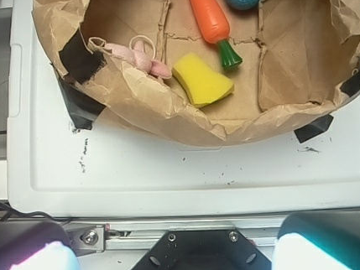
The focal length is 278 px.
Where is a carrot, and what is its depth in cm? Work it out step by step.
Position in the image: (207, 10)
Edges: (196, 20), (222, 9)
Span in pixels = √((222 − 196)² + (20 − 9)²) = 28 px
Real span ≈ 2.8 cm
Distance from the camera = focal length × real span / span in pixels = 278 × 2.8 / 28 = 27.8 cm
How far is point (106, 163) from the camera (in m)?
0.295
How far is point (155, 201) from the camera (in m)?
0.289
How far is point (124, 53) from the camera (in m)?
0.235
